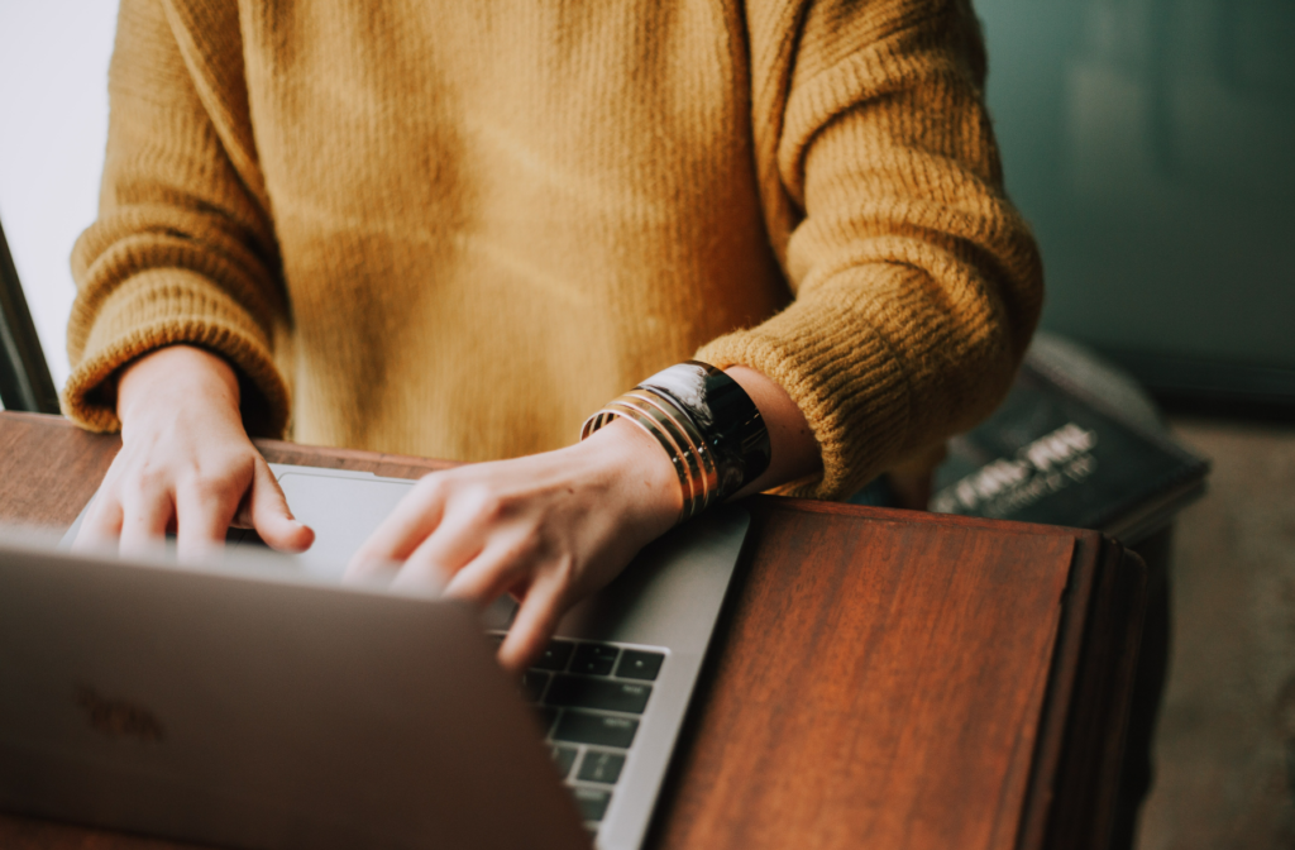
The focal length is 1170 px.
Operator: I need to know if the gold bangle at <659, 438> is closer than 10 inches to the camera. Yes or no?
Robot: no
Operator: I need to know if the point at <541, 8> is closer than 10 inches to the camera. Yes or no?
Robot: no
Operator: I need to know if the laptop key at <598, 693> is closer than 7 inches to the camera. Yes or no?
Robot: no
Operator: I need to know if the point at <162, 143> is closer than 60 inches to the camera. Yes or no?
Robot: yes
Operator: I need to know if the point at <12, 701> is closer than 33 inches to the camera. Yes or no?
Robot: yes
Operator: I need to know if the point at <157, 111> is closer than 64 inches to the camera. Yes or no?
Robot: yes
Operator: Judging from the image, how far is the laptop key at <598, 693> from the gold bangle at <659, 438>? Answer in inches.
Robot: 4.8 inches
